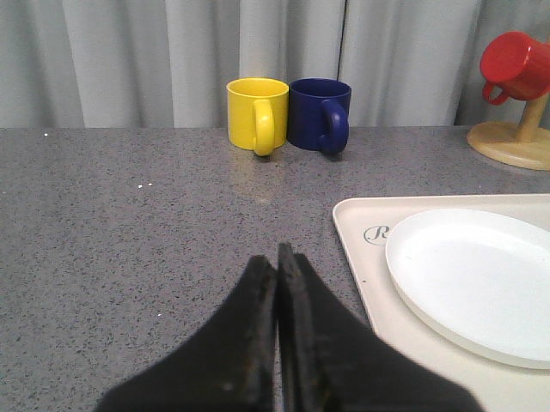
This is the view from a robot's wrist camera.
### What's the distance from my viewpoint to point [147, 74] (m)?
0.654 m

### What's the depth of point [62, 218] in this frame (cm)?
44.6 cm

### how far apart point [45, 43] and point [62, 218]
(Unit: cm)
32.8 cm

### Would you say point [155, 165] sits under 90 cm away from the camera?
Yes

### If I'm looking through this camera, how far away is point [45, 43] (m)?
0.629 m

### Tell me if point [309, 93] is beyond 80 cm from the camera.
No

